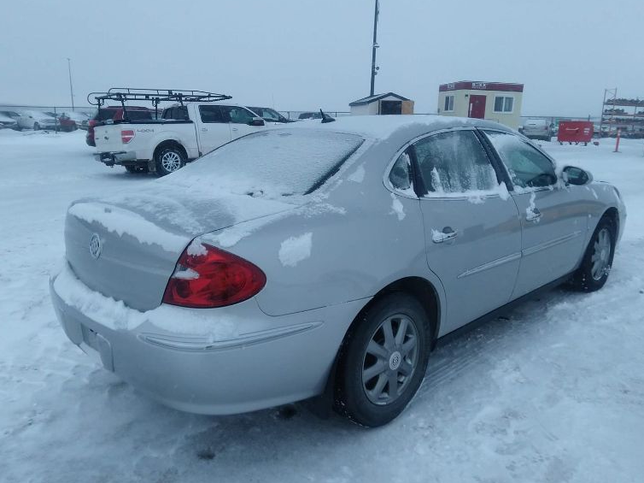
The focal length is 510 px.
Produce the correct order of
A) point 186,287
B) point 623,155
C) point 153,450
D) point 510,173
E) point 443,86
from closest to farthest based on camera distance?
point 186,287, point 153,450, point 510,173, point 623,155, point 443,86

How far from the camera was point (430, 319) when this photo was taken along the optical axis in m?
2.96

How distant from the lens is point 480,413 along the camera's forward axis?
2.80 meters

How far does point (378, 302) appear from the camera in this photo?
2539 millimetres

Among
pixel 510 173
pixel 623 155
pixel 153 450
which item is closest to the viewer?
pixel 153 450

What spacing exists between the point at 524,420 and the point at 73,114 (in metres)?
43.3

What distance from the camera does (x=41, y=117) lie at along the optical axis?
36446 mm

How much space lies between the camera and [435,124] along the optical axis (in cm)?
313

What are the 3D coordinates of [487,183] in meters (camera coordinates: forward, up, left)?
(3.26, 0.37, -1.05)

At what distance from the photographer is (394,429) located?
268 centimetres

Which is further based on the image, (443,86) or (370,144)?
(443,86)

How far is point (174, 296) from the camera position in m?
2.13

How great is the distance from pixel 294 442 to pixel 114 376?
4.25 ft

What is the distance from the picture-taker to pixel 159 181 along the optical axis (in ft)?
10.8

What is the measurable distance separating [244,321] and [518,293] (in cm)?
230

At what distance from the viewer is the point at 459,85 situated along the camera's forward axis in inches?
1254

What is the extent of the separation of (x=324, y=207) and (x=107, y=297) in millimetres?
1117

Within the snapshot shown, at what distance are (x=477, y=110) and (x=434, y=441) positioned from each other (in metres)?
31.1

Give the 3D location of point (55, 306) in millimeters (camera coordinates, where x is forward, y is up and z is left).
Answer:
(2836, -359, 1474)

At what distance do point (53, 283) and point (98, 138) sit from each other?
960cm

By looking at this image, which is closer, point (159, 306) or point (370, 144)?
point (159, 306)

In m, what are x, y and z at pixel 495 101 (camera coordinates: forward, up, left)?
(31.29, 8.54, -10.60)

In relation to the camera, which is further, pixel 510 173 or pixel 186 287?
pixel 510 173
